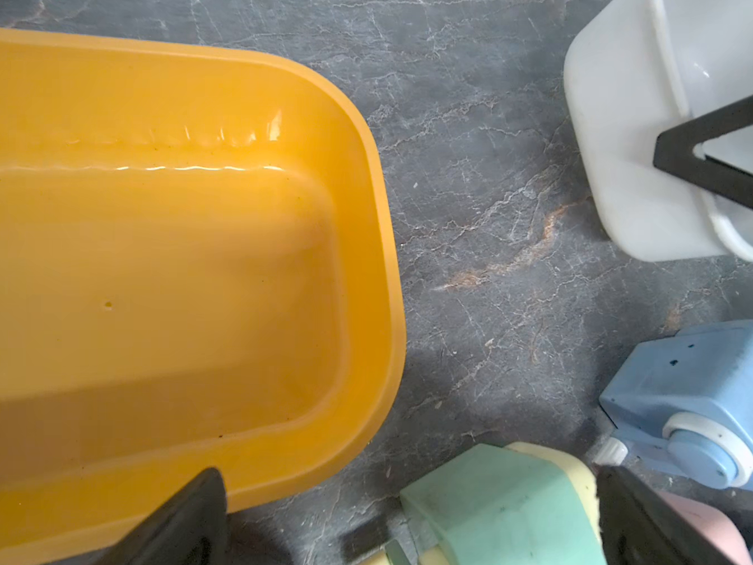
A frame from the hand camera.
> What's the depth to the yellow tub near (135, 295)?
Maybe 17.9 cm.
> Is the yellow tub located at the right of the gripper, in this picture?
no
